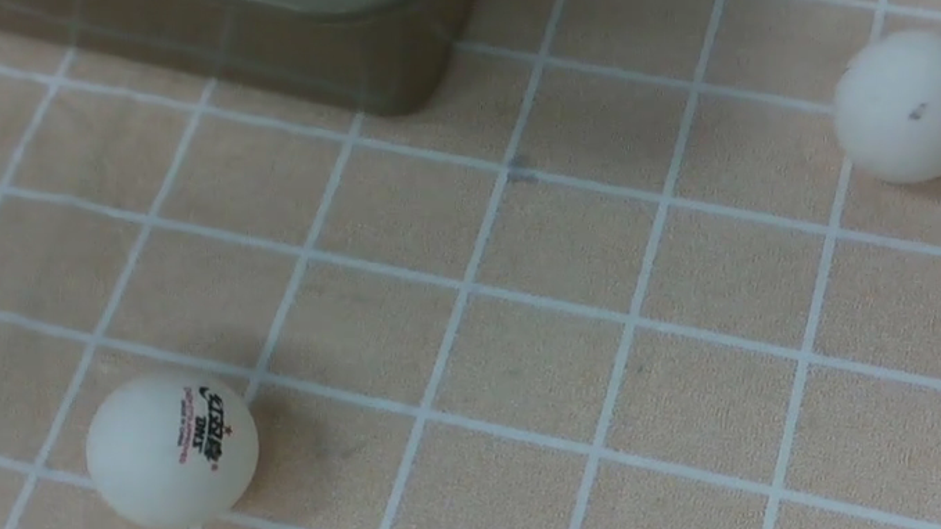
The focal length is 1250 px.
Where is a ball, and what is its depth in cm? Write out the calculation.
Position in the image: (175, 432)
Edge pixels: (86, 450), (258, 450)
Apparent size = 258 - 86 = 172 px
Physical size ≈ 3.9 cm
Distance from the camera = focal length × physical size / apparent size = 1250 × 3.9 / 172 = 28.3 cm
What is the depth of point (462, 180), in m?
0.363
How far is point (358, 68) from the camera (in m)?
0.337
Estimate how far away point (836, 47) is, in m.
0.373
